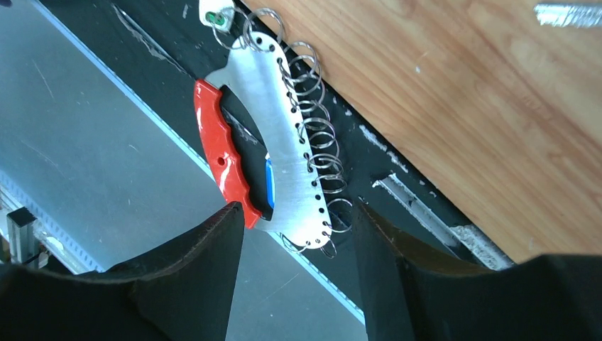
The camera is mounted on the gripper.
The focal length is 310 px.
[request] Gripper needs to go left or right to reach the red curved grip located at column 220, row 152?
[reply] left
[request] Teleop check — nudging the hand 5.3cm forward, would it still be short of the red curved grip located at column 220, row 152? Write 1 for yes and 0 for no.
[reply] 1
